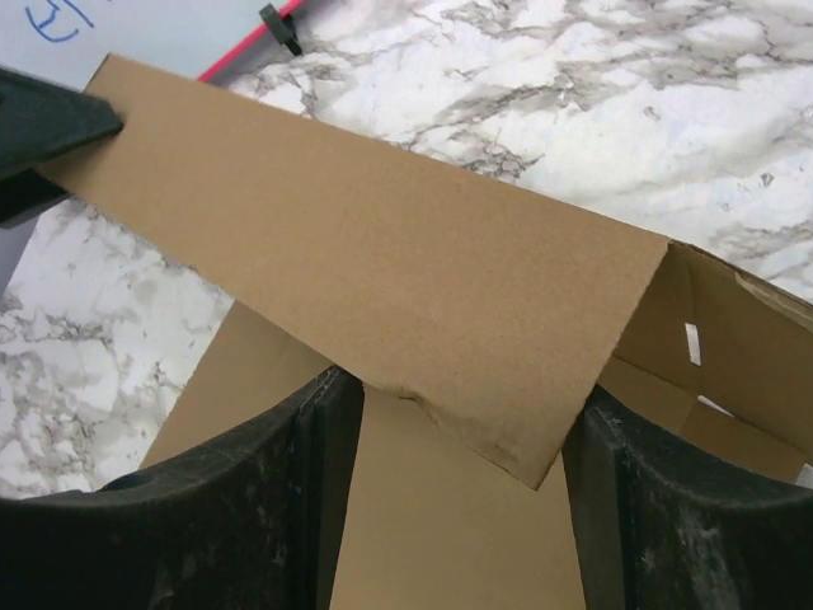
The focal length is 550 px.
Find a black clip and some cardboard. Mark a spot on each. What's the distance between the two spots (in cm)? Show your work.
Black clip: at (280, 24), depth ≈ 45.1 cm
Cardboard: at (482, 295), depth ≈ 12.5 cm
Offset across the image ≈ 28.2 cm
Depth offset = 45.1 - 12.5 = 32.6 cm
Distance = √(offset across the image² + depth offset²) = √(28.2² + 32.6²) = 43.1 cm
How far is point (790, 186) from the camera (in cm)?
29.3
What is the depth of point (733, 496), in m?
0.063
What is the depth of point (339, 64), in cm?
45.2
